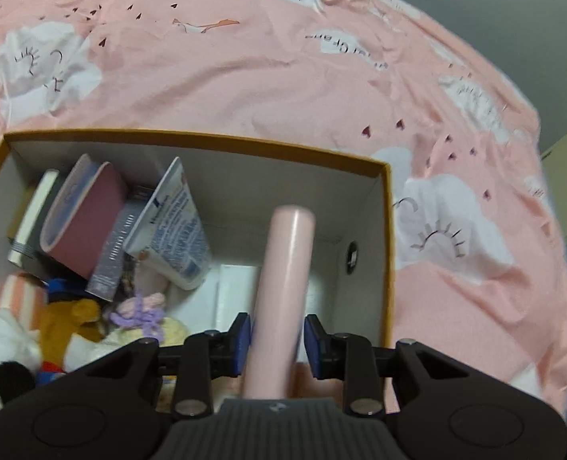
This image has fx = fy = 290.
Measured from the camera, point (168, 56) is 11.0 in away.
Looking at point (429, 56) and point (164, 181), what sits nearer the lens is point (164, 181).
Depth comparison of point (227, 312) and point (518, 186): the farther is point (518, 186).
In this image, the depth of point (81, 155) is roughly 6.9 in.
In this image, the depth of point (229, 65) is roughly 11.4 in.
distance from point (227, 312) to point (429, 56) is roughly 31.0 in
